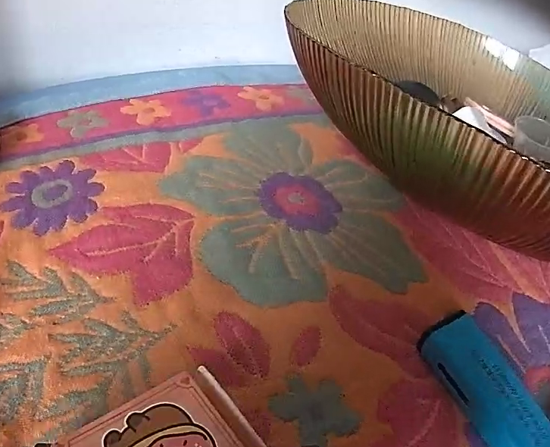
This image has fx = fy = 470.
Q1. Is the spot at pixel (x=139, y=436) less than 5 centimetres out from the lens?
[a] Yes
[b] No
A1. b

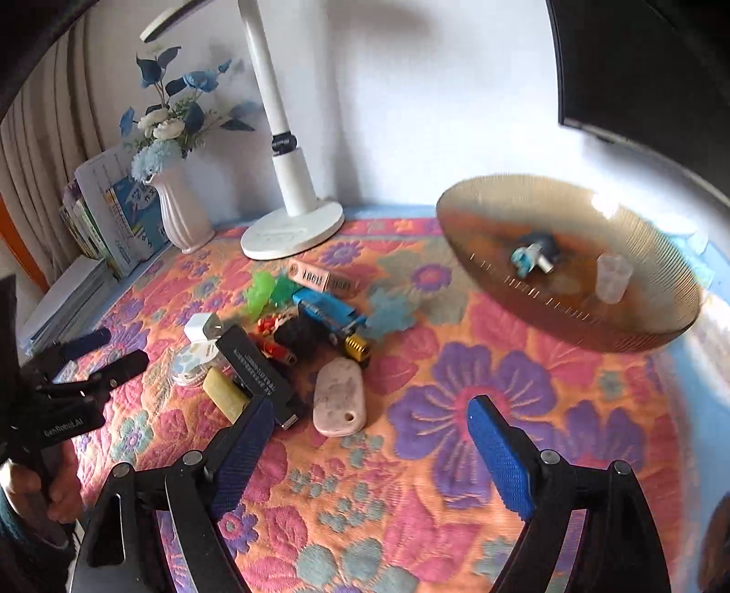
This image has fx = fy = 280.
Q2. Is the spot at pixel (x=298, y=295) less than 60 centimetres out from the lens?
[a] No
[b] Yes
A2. b

